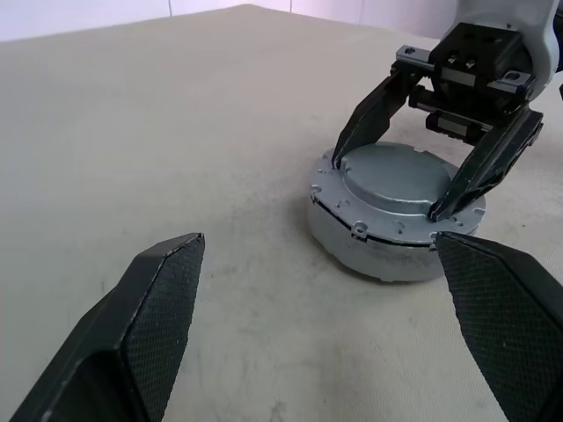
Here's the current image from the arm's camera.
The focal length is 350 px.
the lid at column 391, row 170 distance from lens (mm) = 179
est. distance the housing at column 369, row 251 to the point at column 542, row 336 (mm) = 97
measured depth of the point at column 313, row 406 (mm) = 125
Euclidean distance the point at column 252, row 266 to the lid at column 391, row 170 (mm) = 87
